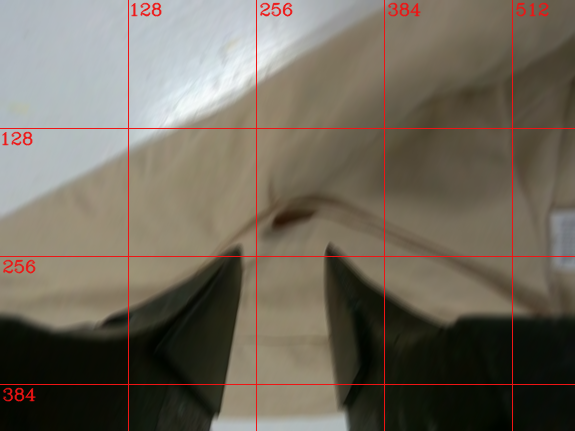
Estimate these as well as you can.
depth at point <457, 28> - 108 millimetres.
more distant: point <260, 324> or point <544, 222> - Point <260, 324>.
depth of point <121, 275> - 248 millimetres.
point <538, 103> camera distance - 141 millimetres.
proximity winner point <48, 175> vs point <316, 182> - Point <316, 182>.
